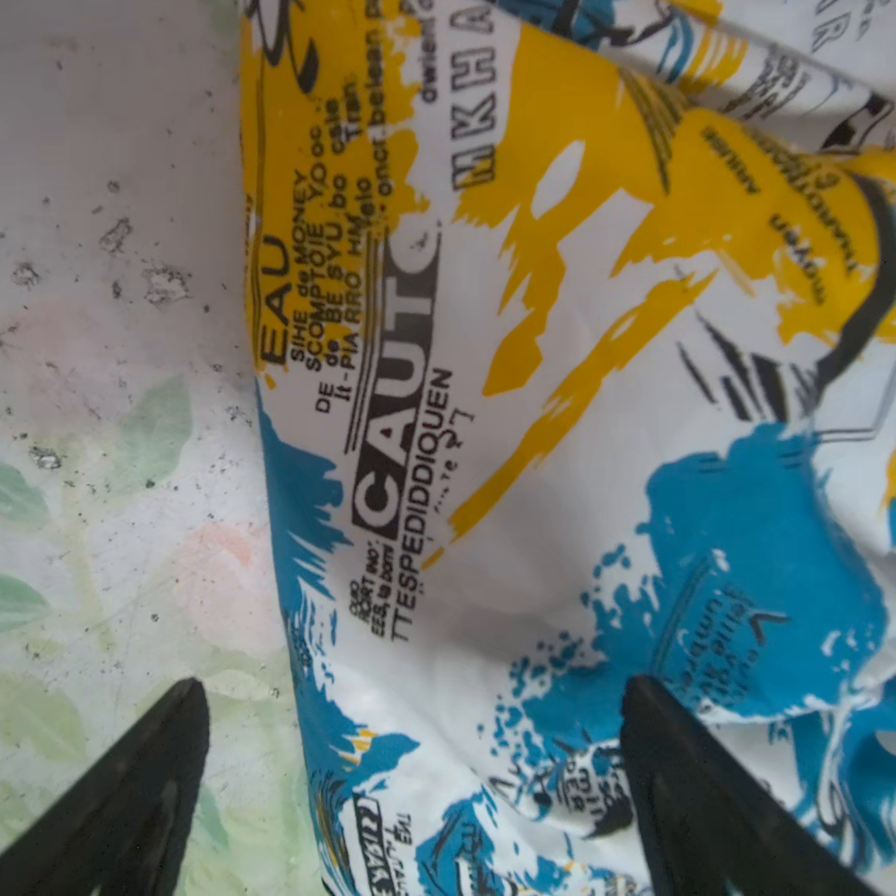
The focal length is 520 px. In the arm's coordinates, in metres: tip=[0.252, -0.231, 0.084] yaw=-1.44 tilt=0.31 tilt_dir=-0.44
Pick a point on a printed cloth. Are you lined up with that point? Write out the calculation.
Printed cloth: at (579, 449)
Where the gripper would land: (394, 632)
Offset right in the picture ≈ 0.036 m
Offset up in the picture ≈ 0.042 m
Picture right, in the arm's axes = (cos(yaw), sin(yaw)) = (cos(-1.44), sin(-1.44)) = (0.130, -0.991)
Picture up, in the arm's axes = (-sin(yaw), cos(yaw)) = (0.991, 0.130)
Move = offset right × picture right + offset up × picture up = 0.036 × (0.130, -0.991) + 0.042 × (0.991, 0.130) = (0.046, -0.030) m
New position = tip + move = (0.252, -0.231) + (0.046, -0.030) = (0.298, -0.261) m
Length of the move = √(0.046² + (-0.030)²) = 0.055 m
Lined up (within 0.02 m)? 0.055 ≥ 0.02, so no
